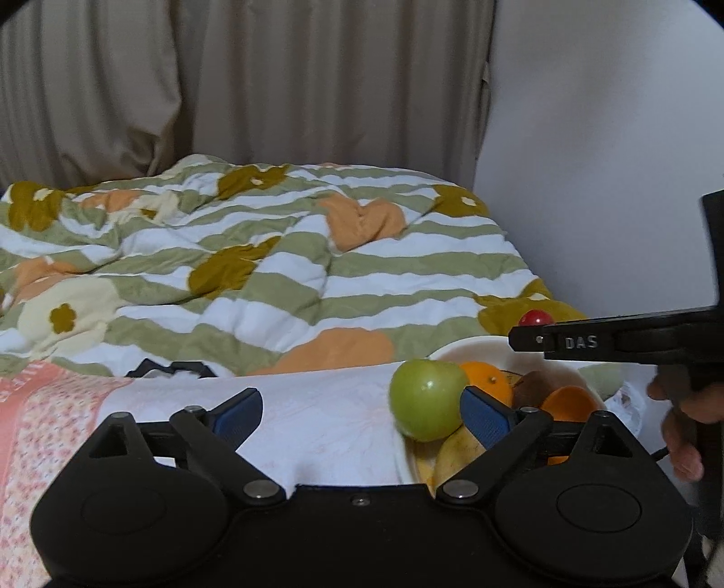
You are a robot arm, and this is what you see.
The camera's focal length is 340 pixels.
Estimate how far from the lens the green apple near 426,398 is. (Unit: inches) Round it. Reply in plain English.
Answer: Seen from the camera, the green apple near 426,398 lies at a depth of 8 in.
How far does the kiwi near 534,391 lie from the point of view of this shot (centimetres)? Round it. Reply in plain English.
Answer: The range from the camera to the kiwi near 534,391 is 24 cm.
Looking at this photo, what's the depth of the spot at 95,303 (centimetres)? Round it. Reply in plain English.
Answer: The camera is separated from the spot at 95,303 by 53 cm.
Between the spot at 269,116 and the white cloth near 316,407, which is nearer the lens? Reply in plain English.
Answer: When the white cloth near 316,407 and the spot at 269,116 are compared by distance to the camera, the closer is the white cloth near 316,407.
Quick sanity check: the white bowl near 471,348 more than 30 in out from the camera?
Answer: No
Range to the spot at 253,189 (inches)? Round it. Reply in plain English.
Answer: The estimated depth of the spot at 253,189 from the camera is 36 in.
